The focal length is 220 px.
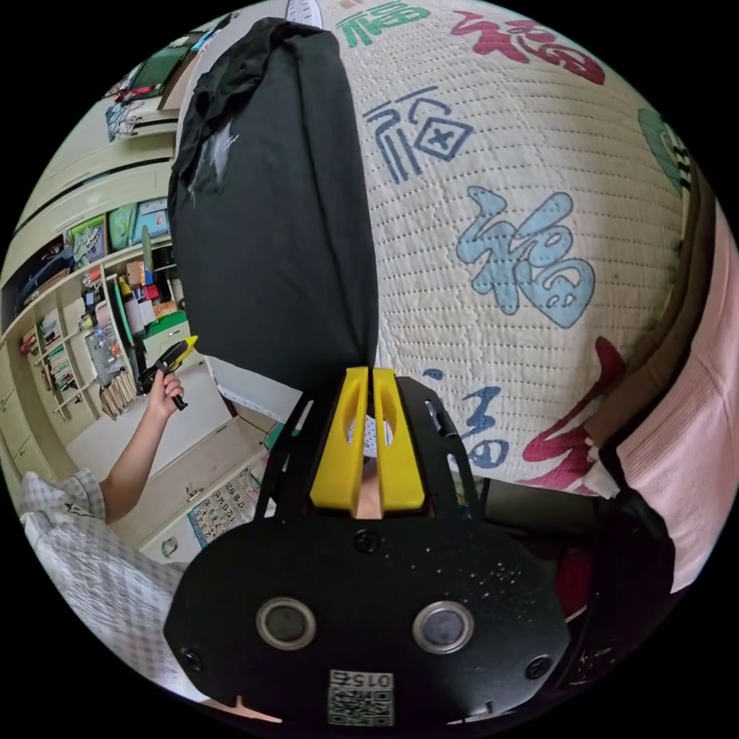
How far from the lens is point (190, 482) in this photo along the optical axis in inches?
78.82

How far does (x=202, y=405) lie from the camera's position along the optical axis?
8.794 feet

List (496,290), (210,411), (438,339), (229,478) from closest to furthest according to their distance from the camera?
1. (496,290)
2. (438,339)
3. (229,478)
4. (210,411)

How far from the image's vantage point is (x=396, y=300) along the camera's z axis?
0.670 feet

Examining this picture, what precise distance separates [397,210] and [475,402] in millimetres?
196

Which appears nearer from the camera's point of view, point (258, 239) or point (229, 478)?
point (258, 239)

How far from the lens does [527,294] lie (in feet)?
0.437

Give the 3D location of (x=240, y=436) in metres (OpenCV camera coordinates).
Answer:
(-1.895, 0.847, 2.716)

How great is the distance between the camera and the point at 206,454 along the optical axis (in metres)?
2.451

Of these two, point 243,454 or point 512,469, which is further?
point 243,454

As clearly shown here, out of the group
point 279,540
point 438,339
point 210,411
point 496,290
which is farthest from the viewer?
point 210,411

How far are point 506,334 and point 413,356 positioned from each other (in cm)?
9.7

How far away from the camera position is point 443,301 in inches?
7.05

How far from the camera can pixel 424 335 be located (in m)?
0.208

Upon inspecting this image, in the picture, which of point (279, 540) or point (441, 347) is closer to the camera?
point (279, 540)

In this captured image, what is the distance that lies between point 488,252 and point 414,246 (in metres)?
0.063

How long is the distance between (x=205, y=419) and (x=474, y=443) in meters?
3.739

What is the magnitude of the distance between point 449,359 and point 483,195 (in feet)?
0.486

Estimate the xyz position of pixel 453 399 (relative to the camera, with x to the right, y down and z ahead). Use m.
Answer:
(0.085, 0.023, 0.219)

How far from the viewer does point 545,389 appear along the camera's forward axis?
0.516ft

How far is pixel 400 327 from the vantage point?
0.218m

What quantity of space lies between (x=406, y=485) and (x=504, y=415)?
0.573 feet

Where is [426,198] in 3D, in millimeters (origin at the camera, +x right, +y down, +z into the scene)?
(44, -144, 137)
